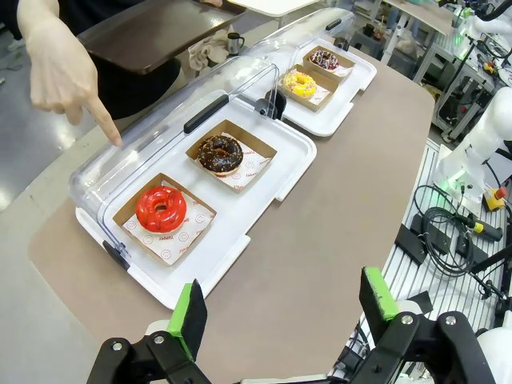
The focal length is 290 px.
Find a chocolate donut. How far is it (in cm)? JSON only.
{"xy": [221, 155], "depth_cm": 57.4}
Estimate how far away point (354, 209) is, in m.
0.587
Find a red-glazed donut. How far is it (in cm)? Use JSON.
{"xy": [161, 210], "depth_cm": 49.7}
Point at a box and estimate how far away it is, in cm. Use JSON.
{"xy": [126, 212], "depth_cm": 49.3}
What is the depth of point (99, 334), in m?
0.397
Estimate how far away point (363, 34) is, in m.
2.248
